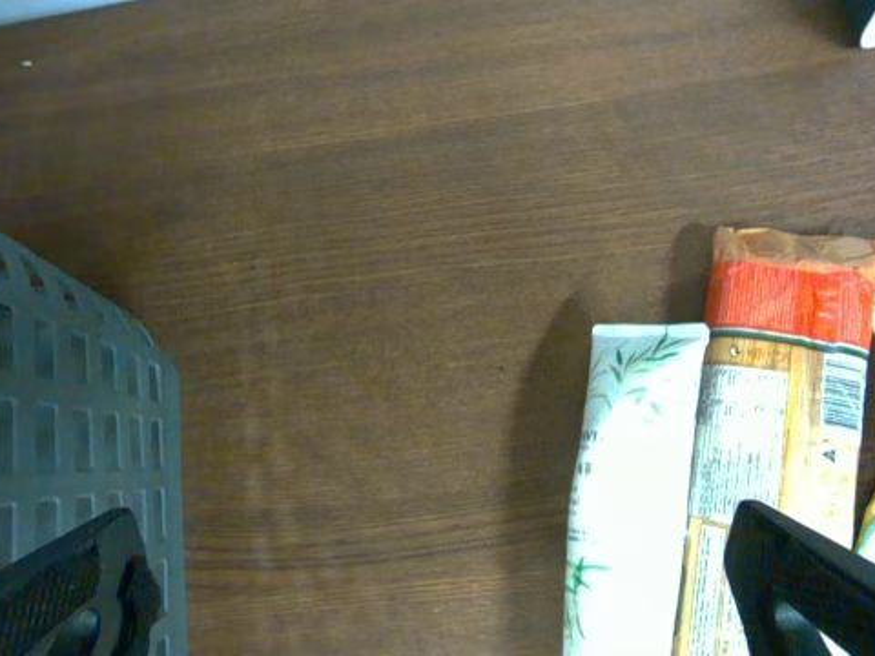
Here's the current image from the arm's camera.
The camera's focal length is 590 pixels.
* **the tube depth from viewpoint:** 296 mm
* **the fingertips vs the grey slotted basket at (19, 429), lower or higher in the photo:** lower
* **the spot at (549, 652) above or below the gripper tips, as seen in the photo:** below
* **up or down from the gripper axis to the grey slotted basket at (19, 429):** down
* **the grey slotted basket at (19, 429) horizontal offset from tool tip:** 152 mm left
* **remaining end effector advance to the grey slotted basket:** 104 mm
